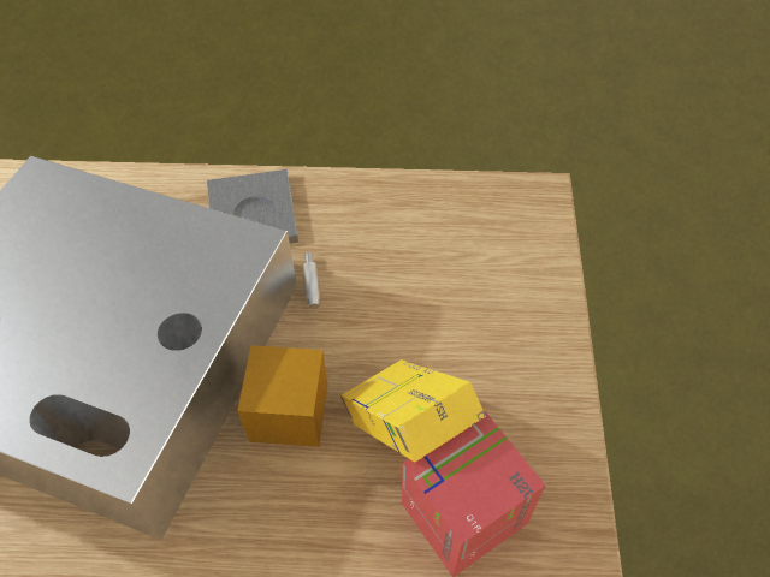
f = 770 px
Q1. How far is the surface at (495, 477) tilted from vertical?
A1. approx. 90 degrees

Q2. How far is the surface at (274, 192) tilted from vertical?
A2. approx. 89 degrees

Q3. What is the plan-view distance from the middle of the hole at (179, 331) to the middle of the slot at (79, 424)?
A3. approx. 3.0 inches

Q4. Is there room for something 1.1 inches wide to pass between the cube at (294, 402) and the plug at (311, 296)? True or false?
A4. true

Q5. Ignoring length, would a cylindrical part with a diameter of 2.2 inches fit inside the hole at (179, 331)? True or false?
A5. false

